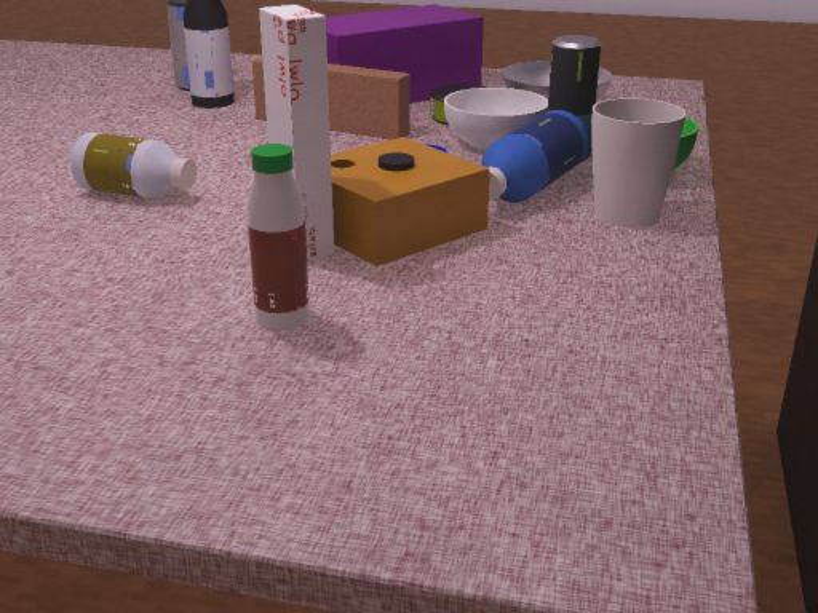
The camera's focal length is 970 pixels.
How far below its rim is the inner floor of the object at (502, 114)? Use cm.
Roughly 4.7 cm.

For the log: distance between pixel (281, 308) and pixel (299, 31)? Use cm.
Roughly 22.4 cm.

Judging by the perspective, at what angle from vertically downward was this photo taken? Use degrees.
Roughly 63°.

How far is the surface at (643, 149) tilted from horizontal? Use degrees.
Roughly 85°.

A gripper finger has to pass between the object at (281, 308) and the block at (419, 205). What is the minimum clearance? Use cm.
Roughly 9.8 cm.

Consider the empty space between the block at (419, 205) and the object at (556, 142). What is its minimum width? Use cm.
Roughly 1.3 cm.

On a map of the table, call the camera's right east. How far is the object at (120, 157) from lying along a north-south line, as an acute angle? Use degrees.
Roughly 70°.

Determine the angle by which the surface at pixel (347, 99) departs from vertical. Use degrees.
Roughly 0°.

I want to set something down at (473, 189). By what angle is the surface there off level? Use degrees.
Roughly 90°.

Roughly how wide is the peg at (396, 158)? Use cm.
Roughly 3.4 cm.

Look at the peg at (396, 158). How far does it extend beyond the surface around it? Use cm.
Roughly 0.7 cm.

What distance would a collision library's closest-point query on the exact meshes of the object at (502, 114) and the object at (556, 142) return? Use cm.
Roughly 1.9 cm.

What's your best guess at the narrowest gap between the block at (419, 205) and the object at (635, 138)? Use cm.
Roughly 10.5 cm.

